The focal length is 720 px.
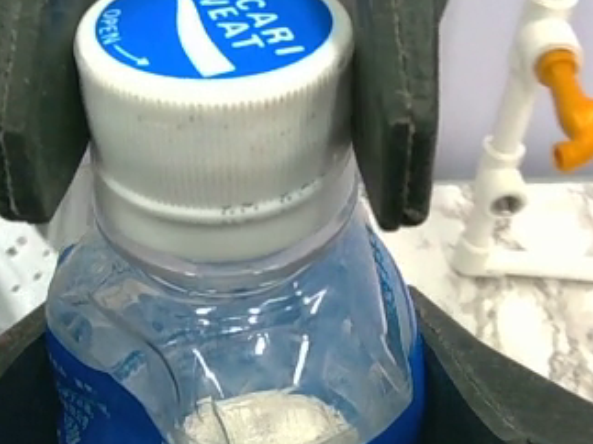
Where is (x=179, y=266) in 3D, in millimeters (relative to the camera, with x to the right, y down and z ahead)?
(-14, 5, 86)

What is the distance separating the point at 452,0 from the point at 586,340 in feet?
1.158

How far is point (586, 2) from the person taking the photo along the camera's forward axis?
0.707m

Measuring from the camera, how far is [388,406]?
0.324 feet

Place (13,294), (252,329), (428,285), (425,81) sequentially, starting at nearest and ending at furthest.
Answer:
(425,81), (252,329), (13,294), (428,285)

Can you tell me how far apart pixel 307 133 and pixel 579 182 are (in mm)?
848

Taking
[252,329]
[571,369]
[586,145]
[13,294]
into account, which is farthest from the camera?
[571,369]

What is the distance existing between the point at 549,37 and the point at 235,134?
482 millimetres

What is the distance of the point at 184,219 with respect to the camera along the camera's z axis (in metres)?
0.078

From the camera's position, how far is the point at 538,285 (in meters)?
0.746

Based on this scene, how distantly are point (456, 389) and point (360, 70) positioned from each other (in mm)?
47

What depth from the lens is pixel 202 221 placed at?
0.077 metres

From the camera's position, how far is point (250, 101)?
0.217 ft

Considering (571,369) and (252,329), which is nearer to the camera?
(252,329)

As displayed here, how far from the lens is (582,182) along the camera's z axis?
85.2cm

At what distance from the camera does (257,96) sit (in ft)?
0.216

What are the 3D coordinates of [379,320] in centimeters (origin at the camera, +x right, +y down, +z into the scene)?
(1.1, 1.4, 10.1)

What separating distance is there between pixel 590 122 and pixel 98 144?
0.436 meters

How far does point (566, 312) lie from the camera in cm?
72.5

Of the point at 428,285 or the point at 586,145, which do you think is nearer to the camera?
the point at 586,145

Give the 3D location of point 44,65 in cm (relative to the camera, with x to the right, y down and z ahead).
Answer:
(-2.4, -1.5, 6.7)

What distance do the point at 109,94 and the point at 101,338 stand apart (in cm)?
3.8

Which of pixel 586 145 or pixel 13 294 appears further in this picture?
pixel 13 294
